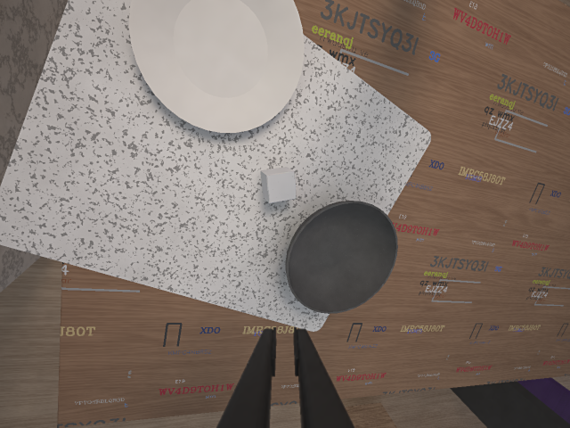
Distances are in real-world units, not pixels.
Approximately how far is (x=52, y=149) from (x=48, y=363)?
1248 mm

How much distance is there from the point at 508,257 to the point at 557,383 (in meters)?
2.254

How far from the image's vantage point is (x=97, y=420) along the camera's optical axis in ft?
1.480

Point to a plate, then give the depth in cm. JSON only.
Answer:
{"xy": [219, 58], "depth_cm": 34.6}

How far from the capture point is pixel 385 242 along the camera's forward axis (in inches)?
18.29

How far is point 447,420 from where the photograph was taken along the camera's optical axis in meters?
2.116

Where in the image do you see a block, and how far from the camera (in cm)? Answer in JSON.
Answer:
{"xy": [278, 185], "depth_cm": 37.9}

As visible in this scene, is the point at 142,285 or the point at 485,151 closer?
the point at 142,285

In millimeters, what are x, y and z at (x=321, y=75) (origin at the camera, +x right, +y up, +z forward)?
(51, 189, 391)

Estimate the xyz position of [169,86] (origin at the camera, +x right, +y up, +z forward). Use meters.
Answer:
(-0.134, 0.147, 0.332)

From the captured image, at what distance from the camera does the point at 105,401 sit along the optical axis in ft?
1.461

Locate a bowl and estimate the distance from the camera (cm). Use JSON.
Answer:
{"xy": [341, 256], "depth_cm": 48.6}

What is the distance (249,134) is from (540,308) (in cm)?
83.2

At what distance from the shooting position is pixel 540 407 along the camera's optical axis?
1.476 m

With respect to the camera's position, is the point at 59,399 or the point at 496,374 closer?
the point at 59,399

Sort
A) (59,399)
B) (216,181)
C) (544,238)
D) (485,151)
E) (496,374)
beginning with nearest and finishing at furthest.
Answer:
(216,181)
(59,399)
(485,151)
(544,238)
(496,374)

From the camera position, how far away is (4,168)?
0.652 m

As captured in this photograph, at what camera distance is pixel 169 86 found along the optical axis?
332 mm

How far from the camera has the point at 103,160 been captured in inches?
13.65
